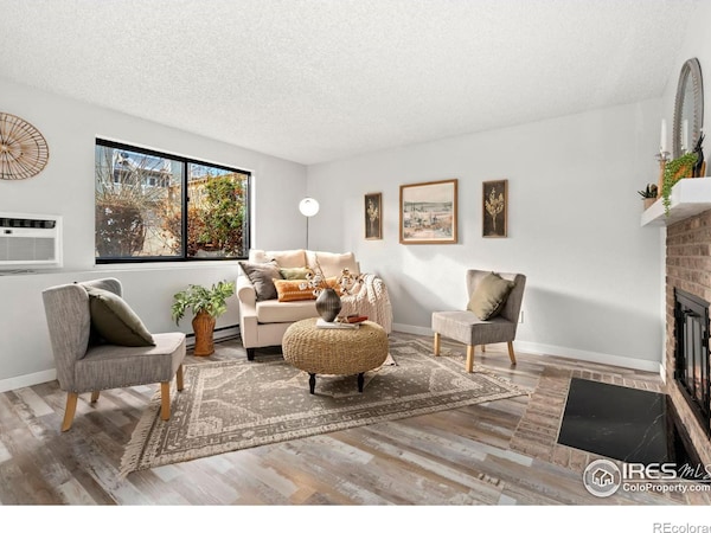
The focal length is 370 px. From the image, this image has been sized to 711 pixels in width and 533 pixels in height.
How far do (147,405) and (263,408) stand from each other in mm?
773

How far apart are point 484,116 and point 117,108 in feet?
11.2

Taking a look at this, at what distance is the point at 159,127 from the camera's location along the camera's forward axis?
3.76 meters

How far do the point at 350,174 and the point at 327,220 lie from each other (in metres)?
0.73

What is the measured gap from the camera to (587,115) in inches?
135

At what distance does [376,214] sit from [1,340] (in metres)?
3.77

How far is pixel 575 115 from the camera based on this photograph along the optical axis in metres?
3.50

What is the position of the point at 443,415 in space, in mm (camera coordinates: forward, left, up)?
(2306, -544, -918)

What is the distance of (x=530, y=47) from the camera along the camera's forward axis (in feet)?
7.85

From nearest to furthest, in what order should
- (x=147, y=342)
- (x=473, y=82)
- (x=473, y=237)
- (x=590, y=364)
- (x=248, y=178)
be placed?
1. (x=147, y=342)
2. (x=473, y=82)
3. (x=590, y=364)
4. (x=473, y=237)
5. (x=248, y=178)

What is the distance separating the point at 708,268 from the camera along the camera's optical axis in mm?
1722

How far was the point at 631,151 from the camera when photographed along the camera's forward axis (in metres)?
3.24

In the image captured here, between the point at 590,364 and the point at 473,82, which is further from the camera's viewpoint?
the point at 590,364

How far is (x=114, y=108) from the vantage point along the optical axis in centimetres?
334

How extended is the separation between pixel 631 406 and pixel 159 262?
4.28 metres

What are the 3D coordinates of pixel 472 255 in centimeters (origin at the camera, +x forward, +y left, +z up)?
(413, -129, 12)

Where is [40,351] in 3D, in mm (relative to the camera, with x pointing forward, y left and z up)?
(2857, 2450, -660)

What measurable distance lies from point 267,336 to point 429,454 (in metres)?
2.00

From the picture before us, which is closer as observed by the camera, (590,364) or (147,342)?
(147,342)

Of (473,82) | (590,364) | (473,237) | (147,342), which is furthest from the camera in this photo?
(473,237)

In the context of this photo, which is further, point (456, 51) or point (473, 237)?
point (473, 237)

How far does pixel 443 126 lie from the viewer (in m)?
3.88

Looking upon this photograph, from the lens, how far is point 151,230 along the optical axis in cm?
391
